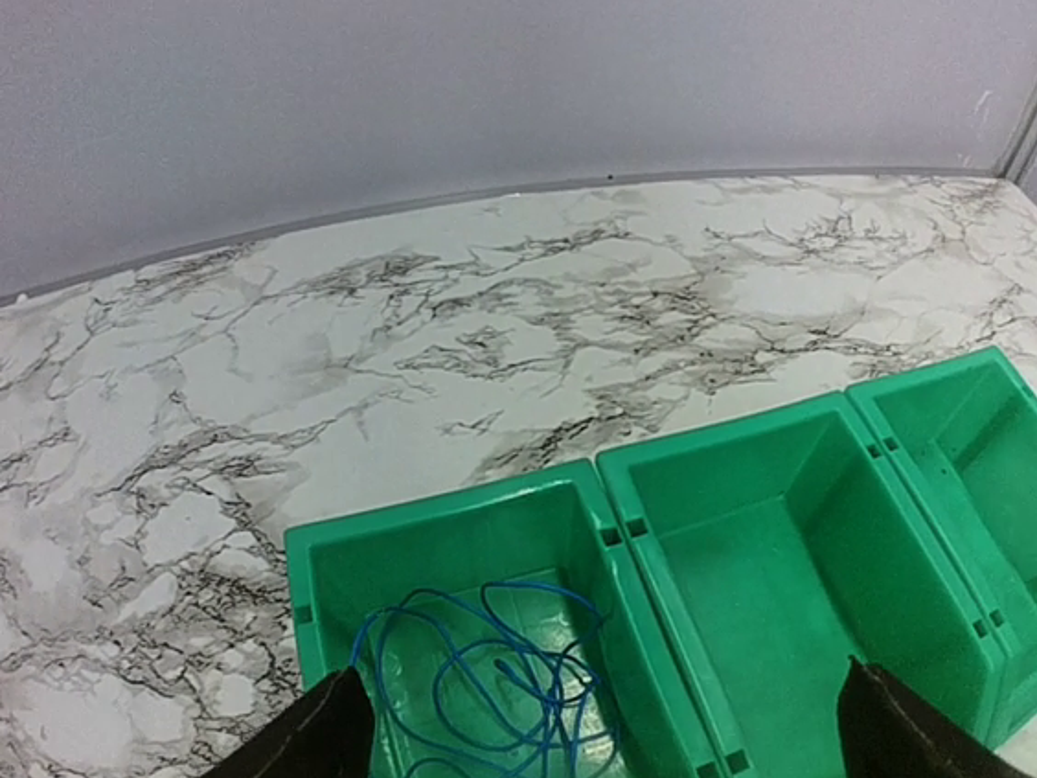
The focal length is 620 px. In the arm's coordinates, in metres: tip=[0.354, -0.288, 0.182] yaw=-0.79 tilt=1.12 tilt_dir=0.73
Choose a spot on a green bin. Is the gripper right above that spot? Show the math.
Green bin: at (537, 526)
Spot straight below the gripper: (563, 774)
Offset right in the image ≈ -0.014 m
Offset up in the image ≈ 0.094 m
Image right, in the arm's axes = (cos(yaw), sin(yaw)) = (cos(-0.79), sin(-0.79)) = (0.704, -0.710)
Image up, in the arm's axes = (-sin(yaw), cos(yaw)) = (0.710, 0.704)
Move = offset right × image right + offset up × image up = -0.014 × (0.704, -0.710) + 0.094 × (0.710, 0.704) = (0.057, 0.076) m
Goal = tip + move = (0.354, -0.288) + (0.057, 0.076) = (0.411, -0.212) m
Distance to move = √(0.057² + 0.076²) = 0.095 m
Lined up (within 0.02 m)? 0.095 ≥ 0.02, so no
